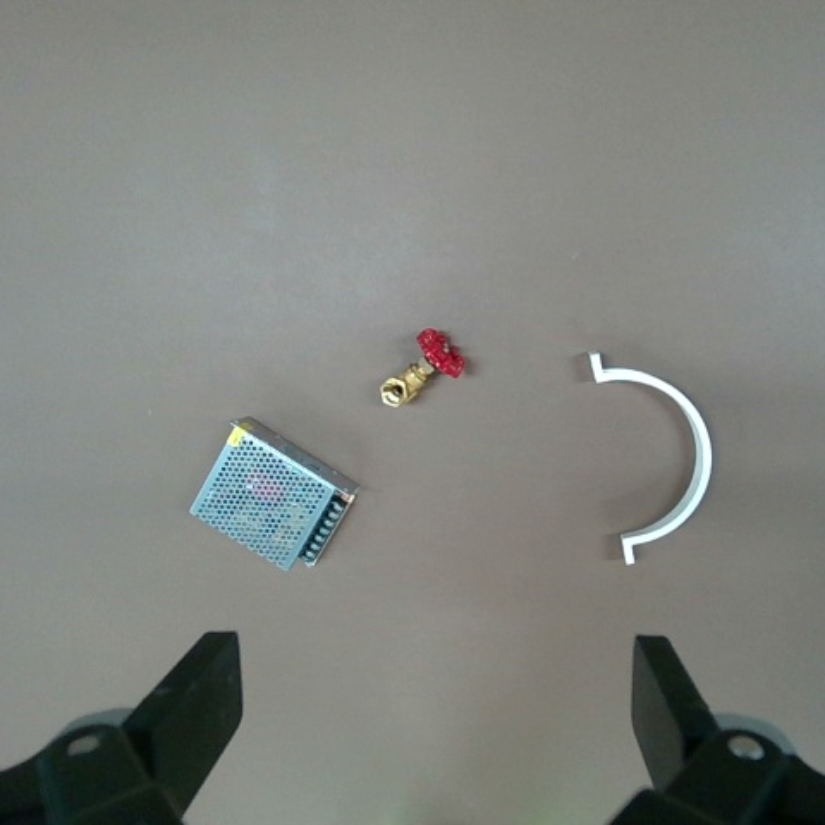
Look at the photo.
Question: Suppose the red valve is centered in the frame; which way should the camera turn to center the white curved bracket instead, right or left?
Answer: Right.

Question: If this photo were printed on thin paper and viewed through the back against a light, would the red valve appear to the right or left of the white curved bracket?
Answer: Right.

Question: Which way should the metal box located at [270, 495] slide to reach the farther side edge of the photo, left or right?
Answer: Right.

